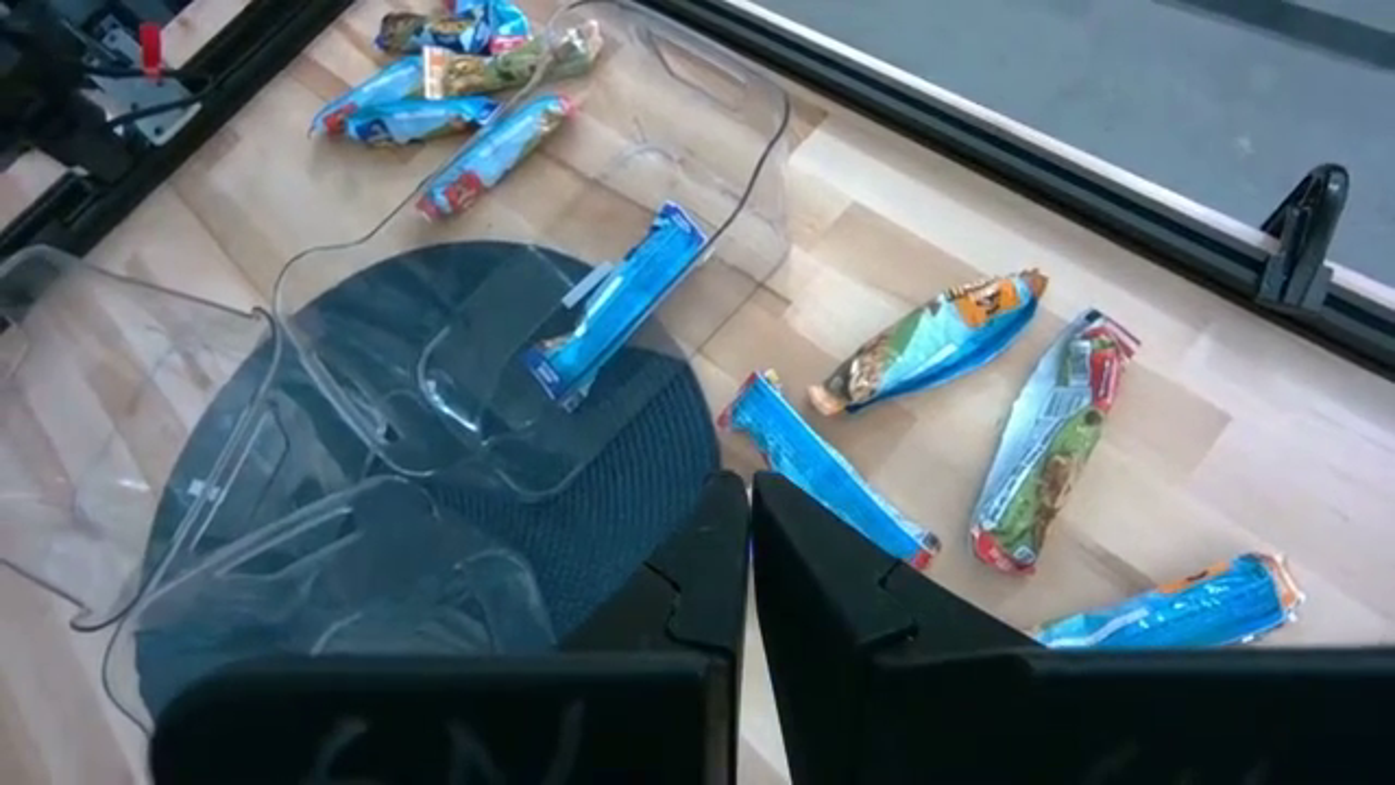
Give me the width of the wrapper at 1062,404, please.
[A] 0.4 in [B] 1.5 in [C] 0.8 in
B
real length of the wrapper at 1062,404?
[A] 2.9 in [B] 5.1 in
B
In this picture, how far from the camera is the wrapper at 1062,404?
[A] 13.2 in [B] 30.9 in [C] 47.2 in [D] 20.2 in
A
